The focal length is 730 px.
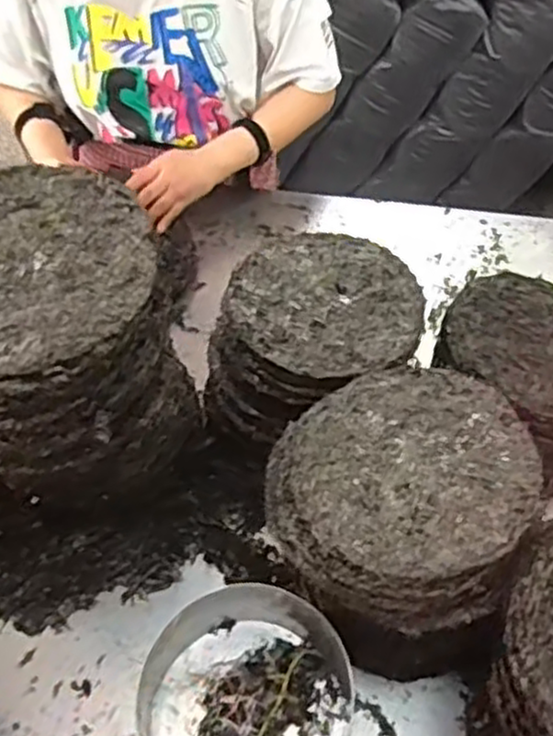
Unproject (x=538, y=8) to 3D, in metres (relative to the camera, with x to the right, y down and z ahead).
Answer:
(0.620, -0.850, 1.692)

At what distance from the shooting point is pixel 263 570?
30.65 inches

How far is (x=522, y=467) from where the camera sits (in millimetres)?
588

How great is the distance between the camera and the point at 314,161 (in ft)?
6.585

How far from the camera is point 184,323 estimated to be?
1001 mm

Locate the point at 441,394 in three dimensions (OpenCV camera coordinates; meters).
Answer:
(0.146, 0.023, 0.646)

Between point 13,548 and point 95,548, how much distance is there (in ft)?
0.271

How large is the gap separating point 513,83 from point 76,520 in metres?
1.609

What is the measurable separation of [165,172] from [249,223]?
0.168 m

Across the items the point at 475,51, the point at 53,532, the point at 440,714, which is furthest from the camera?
the point at 475,51

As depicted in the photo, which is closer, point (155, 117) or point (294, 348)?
point (294, 348)

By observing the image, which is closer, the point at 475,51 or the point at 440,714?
the point at 440,714

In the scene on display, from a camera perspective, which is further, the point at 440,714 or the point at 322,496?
the point at 440,714

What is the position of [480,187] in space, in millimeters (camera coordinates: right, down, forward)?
(591, -522, 2087)

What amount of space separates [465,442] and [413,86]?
1493 mm

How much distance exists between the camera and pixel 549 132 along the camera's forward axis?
1928mm

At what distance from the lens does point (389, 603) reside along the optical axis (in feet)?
1.798

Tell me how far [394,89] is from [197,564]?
1.482m

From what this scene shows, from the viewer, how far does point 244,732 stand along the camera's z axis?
672 millimetres

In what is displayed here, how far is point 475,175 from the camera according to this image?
2.057 m

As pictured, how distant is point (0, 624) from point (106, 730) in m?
0.152

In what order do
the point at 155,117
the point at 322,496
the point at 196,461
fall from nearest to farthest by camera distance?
the point at 322,496
the point at 196,461
the point at 155,117

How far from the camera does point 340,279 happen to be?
78.4 centimetres
